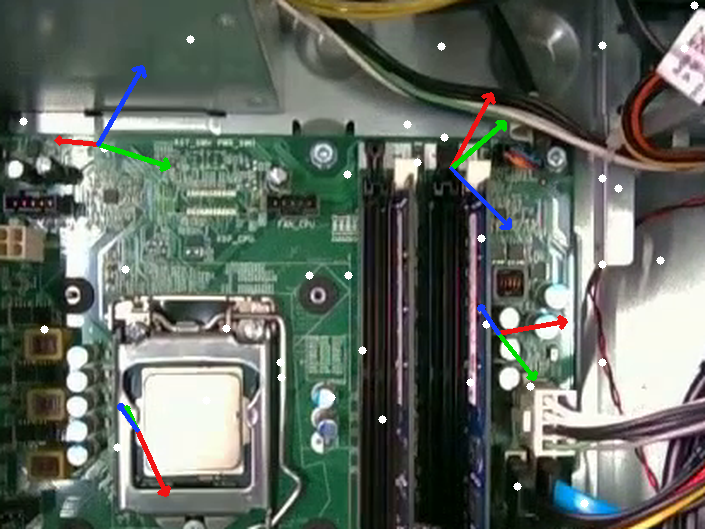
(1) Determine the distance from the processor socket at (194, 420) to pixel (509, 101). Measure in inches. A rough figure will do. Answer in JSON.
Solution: {"value_in": 5}
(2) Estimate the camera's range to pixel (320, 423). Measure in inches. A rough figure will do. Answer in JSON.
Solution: {"value_in": 8}
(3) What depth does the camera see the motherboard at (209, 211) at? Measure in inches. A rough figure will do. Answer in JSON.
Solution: {"value_in": 8}
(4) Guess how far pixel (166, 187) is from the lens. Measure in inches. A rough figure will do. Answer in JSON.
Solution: {"value_in": 8}
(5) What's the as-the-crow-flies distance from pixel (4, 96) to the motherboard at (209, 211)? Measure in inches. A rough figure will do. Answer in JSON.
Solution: {"value_in": 3}
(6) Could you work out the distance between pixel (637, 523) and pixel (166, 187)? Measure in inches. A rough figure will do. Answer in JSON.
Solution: {"value_in": 6}
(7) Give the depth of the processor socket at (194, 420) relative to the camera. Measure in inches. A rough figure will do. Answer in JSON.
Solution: {"value_in": 8}
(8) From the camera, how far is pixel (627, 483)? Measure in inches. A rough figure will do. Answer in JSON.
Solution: {"value_in": 9}
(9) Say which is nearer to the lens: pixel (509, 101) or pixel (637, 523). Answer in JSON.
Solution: {"value": "pixel (637, 523)"}
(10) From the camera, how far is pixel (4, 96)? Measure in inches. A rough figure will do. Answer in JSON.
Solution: {"value_in": 8}
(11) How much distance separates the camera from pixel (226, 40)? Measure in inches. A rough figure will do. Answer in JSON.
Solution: {"value_in": 6}
